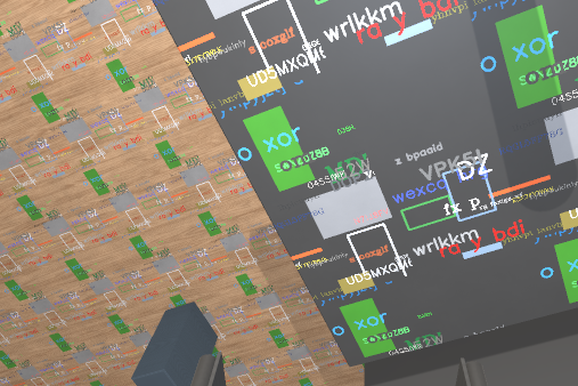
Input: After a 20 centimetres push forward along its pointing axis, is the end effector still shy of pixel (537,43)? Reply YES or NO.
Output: YES
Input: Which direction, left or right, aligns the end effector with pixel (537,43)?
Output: Right
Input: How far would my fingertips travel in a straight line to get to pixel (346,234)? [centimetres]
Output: 44.0 centimetres
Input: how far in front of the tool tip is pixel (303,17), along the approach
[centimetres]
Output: 38.9 centimetres
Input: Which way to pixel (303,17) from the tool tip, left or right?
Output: Left
